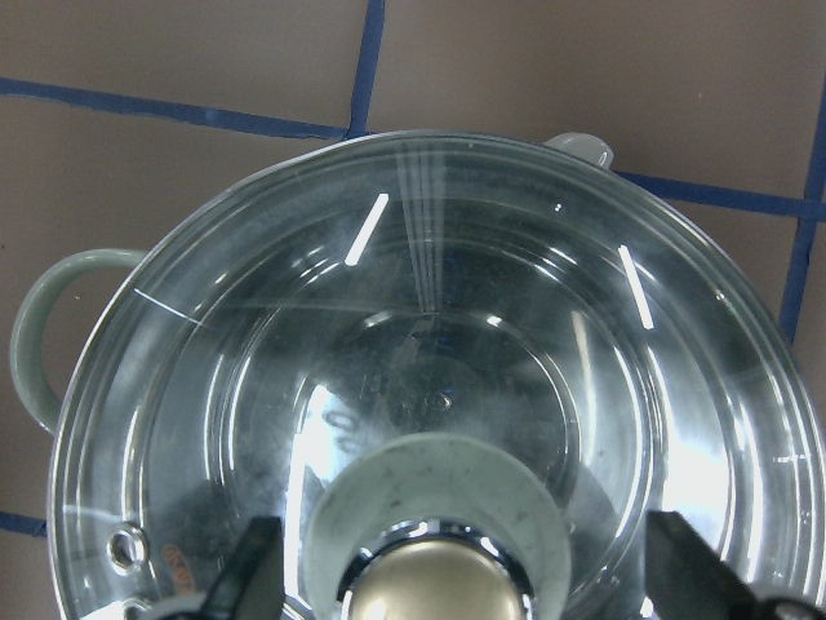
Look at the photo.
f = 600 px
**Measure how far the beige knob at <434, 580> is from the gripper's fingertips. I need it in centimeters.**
3.5 centimeters.

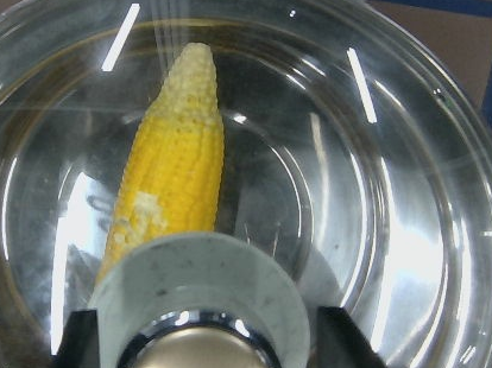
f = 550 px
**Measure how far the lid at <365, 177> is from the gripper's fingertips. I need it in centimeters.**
13.5 centimeters.

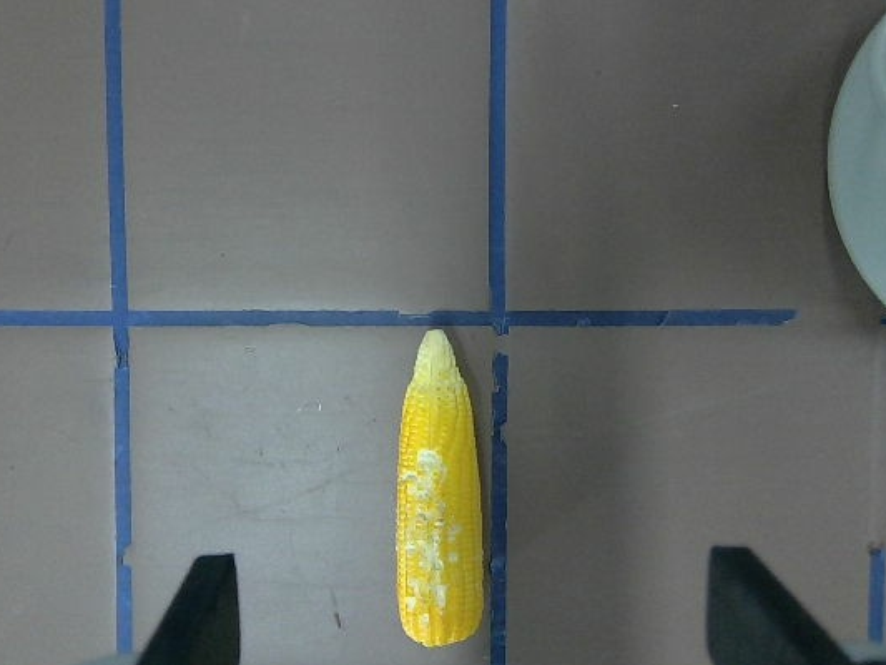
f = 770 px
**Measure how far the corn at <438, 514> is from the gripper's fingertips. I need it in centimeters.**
29.4 centimeters.

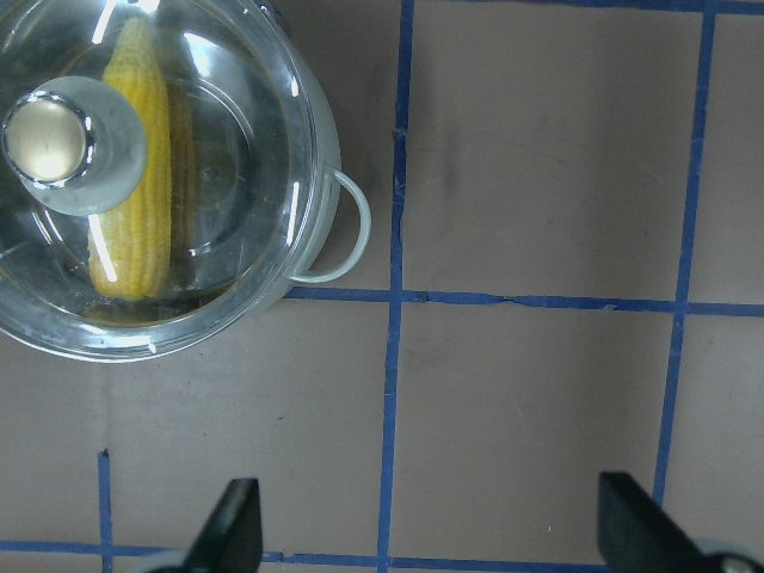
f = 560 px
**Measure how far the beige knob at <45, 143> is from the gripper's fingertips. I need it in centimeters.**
23.0 centimeters.

